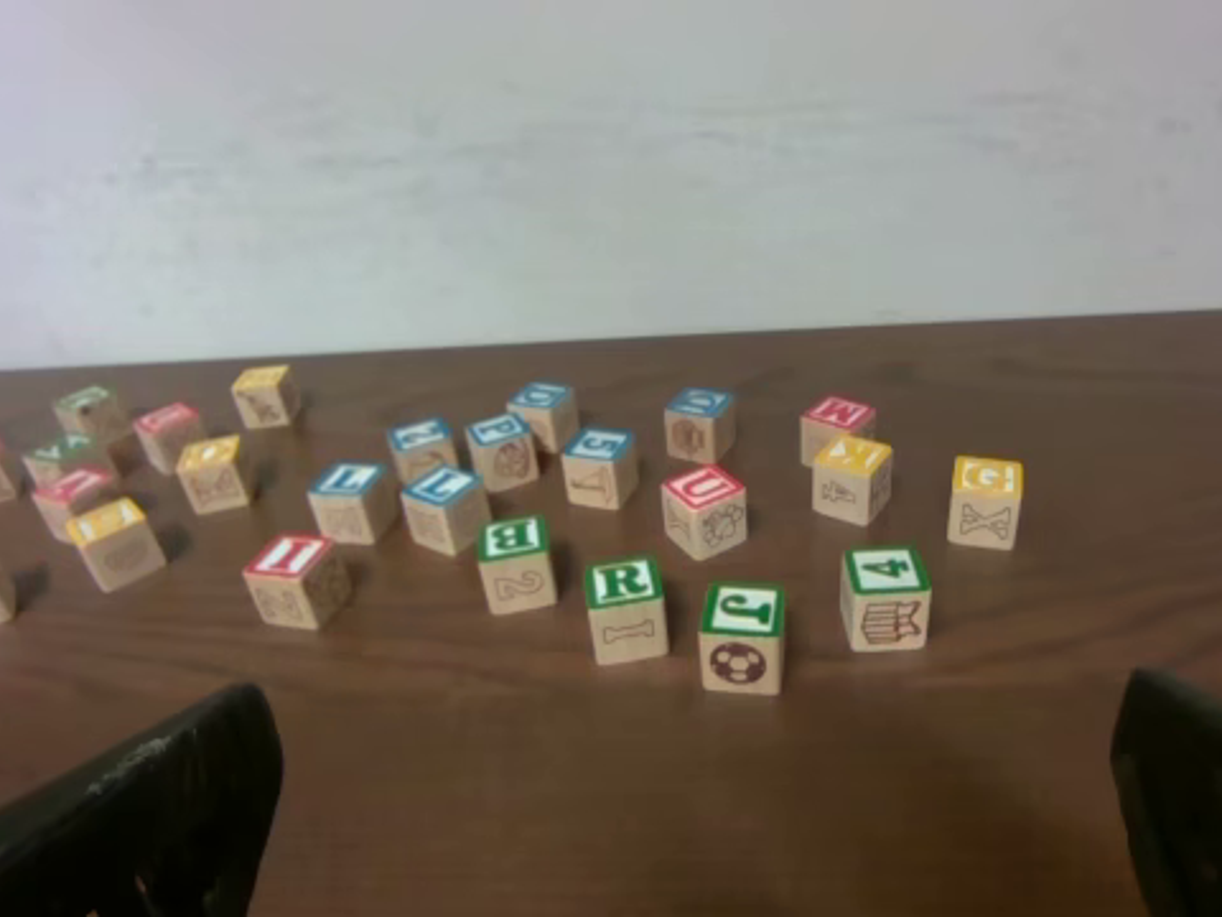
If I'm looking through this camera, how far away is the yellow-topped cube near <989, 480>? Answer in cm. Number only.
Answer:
37.8
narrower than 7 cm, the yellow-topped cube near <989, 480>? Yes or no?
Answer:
yes
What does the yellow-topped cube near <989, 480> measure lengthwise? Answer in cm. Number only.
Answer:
4.0
